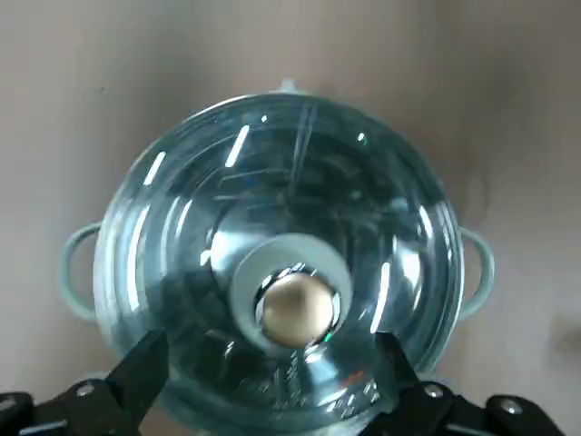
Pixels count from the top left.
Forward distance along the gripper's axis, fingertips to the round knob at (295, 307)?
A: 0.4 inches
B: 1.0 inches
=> B
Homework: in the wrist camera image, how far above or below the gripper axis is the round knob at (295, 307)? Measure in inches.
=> Up by 0.2 inches
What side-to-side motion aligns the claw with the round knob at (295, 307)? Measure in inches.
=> Right by 0.4 inches
